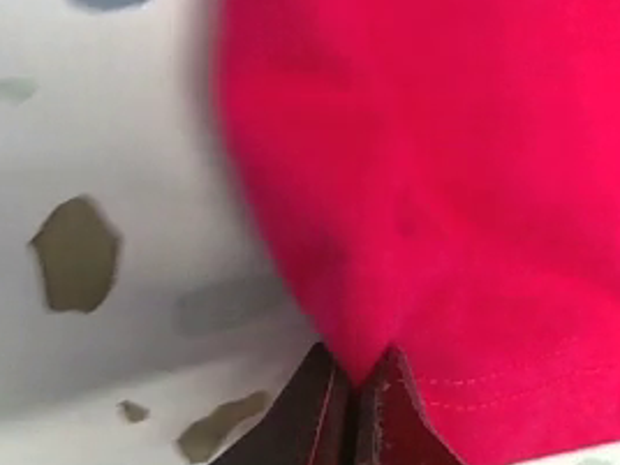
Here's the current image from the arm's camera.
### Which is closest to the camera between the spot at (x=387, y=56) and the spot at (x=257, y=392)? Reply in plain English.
The spot at (x=387, y=56) is in front.

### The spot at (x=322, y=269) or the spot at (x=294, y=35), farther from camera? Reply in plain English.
The spot at (x=322, y=269), I'd say.

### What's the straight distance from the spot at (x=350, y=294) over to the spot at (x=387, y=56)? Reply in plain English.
Just about 40 millimetres.

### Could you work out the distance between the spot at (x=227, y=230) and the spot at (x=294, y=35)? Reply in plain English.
Roughly 34 millimetres in a straight line.

